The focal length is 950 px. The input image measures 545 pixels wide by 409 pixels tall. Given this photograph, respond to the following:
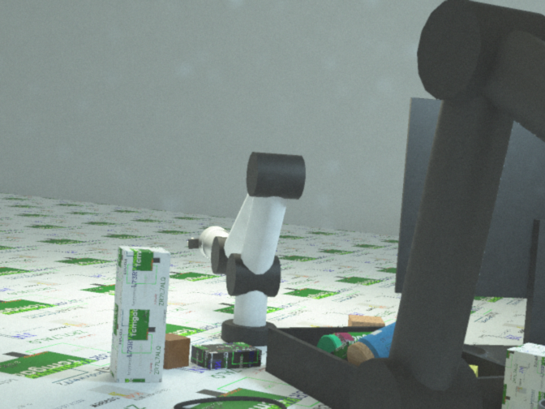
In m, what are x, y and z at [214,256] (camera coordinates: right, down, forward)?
(-0.127, 0.112, 2.085)

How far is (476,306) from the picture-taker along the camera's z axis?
8.409 feet

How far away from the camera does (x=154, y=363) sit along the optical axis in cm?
149.2

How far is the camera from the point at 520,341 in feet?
6.844

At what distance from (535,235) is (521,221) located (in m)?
0.038

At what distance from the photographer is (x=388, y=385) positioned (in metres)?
0.970

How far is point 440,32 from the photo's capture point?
917 mm

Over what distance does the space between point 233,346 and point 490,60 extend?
0.916m

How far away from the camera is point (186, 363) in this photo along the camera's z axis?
161.7 cm

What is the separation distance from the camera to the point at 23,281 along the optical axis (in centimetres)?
242.6

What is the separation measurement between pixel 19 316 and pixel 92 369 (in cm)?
46.0

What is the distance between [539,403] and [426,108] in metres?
0.753

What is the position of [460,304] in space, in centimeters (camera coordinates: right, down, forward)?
(18.9, 10.1, 95.5)

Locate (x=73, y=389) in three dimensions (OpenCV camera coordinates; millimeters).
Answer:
(-295, 274, 1417)

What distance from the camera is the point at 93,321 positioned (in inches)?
76.99

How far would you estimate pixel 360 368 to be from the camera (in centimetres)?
101.5
